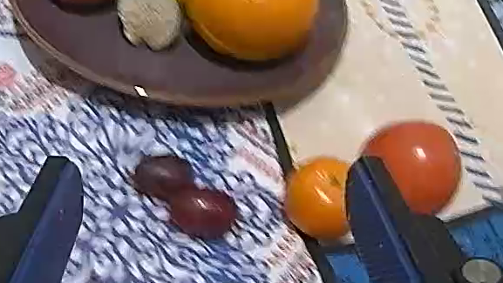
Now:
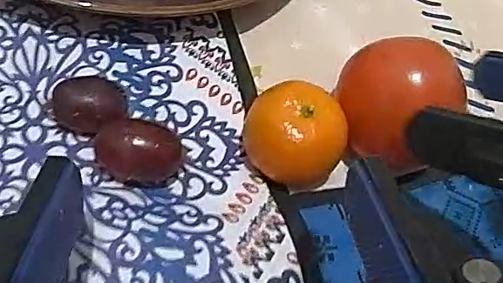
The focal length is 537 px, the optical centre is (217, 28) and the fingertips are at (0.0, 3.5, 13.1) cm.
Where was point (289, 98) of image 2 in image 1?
[320, 170]
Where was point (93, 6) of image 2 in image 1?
[162, 95]
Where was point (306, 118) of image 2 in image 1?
[333, 186]
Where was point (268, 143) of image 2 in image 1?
[303, 205]
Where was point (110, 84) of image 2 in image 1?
[180, 161]
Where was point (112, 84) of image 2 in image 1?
[181, 160]
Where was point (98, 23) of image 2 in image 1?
[165, 109]
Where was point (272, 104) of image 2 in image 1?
[306, 175]
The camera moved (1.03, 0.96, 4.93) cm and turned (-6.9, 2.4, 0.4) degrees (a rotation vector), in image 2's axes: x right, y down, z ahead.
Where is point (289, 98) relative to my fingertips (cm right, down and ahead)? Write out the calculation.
Same point in image 1: (320, 170)
Lens distortion: small
Corrected for the turn = (320, 170) rotated by (6.9, -2.4, -0.4) degrees = (295, 101)
Disparity in x = 295 - 289 = 6 px, too small to triangulate
Depth by eye ≈ 17.0 cm
Right of the camera = (x - centre x) * depth / focal length = (289 - 217) * 17.0 / 537 = 2.3 cm
Down from the camera = (y - centre y) * depth / focal length = (98 - 28) * 17.0 / 537 = 2.2 cm
From the fingertips = (right, down, depth) - fingertips = (2.3, 2.2, 17.0) - (0.0, 3.5, 13.1) = (2.3, -1.3, 3.9) cm
Between the fingers? no
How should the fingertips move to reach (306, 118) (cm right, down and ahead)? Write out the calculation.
Same point in image 1: (333, 186)
Lens distortion: small
Corrected for the turn = (333, 186) rotated by (6.9, -2.4, -0.4) degrees = (308, 116)
Disparity in x = 308 - 306 = 2 px, too small to triangulate
Depth by eye ≈ 16.5 cm
Right of the camera = (x - centre x) * depth / focal length = (306 - 217) * 16.5 / 537 = 2.7 cm
Down from the camera = (y - centre y) * depth / focal length = (118 - 28) * 16.5 / 537 = 2.8 cm
From the fingertips = (right, down, depth) - fingertips = (2.7, 2.8, 16.5) - (0.0, 3.5, 13.1) = (2.7, -0.7, 3.4) cm
Between the fingers? no
